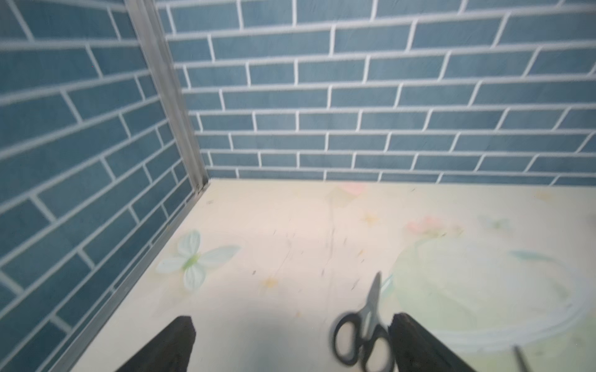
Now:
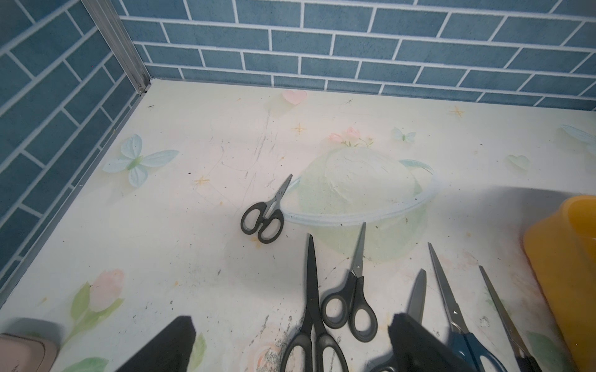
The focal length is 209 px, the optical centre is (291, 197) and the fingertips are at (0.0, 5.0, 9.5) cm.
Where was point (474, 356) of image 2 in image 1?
out of view
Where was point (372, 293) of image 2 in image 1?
out of view
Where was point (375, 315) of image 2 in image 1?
out of view
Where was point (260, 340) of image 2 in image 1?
out of view
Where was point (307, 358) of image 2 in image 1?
out of view
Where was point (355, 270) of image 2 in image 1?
out of view
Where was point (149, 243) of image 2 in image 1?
out of view
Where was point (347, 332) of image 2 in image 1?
out of view
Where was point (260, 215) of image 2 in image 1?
[356, 334]
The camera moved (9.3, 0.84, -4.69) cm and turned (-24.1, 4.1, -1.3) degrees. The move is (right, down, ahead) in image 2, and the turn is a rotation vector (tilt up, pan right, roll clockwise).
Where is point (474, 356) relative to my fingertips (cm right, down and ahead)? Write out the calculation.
Same point in image 1: out of view, so can't triangulate
Depth by eye ~ 22.5 cm
Right of the camera ~ 19.8 cm
Down from the camera ~ 16.0 cm
Offset = (right, down, depth) - fingertips = (19.8, 16.0, 22.5) - (0.0, 5.0, 9.5) = (19.8, 11.0, 13.0) cm
Between the fingers? no
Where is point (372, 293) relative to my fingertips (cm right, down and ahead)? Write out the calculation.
Same point in image 1: out of view, so can't triangulate
Depth by eye ~ 25.5 cm
Right of the camera ~ 10.0 cm
Down from the camera ~ 11.0 cm
Offset = (right, down, depth) - fingertips = (10.0, 11.0, 25.5) - (0.0, 5.0, 9.5) = (10.0, 6.0, 16.0) cm
Between the fingers? no
